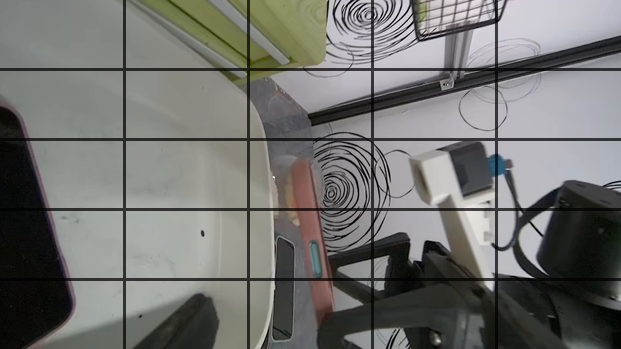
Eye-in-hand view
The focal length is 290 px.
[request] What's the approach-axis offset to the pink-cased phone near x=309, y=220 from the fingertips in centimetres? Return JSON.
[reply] {"answer_cm": 6.7}
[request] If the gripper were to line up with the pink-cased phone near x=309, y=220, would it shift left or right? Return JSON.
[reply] {"answer": "left"}
